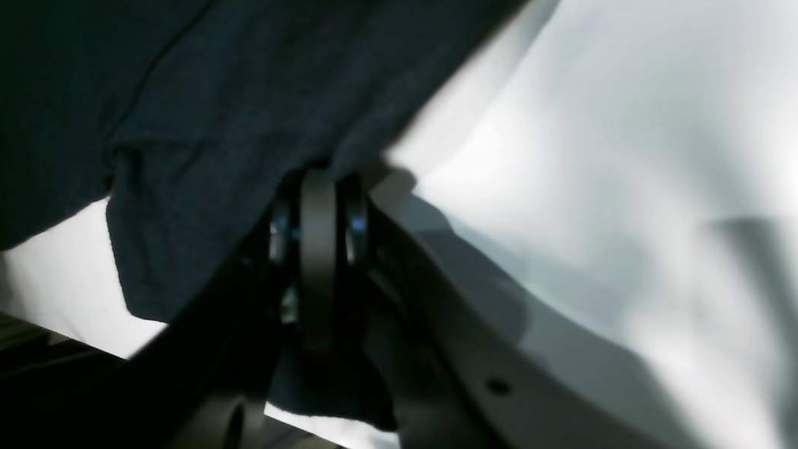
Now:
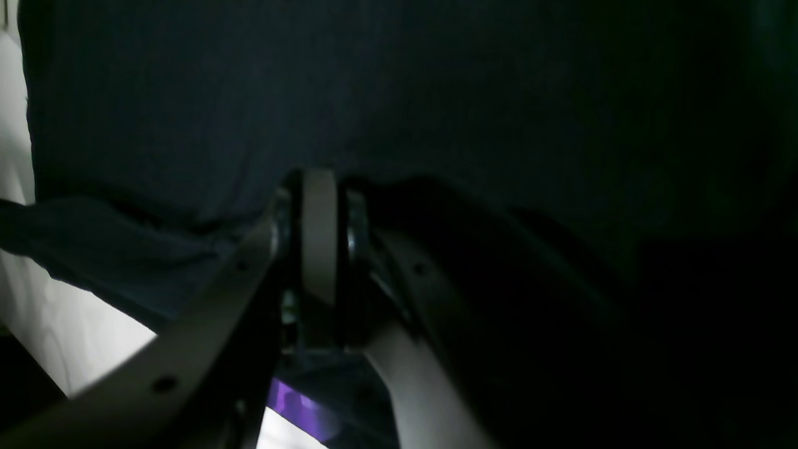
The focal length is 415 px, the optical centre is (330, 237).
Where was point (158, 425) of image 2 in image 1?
on the gripper
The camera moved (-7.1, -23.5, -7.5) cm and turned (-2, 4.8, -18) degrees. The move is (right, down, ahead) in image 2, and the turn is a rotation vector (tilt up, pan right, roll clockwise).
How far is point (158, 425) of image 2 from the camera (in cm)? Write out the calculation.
Match in image 1: it moves with the camera, so can't triangulate
Depth ≈ 5.0 cm
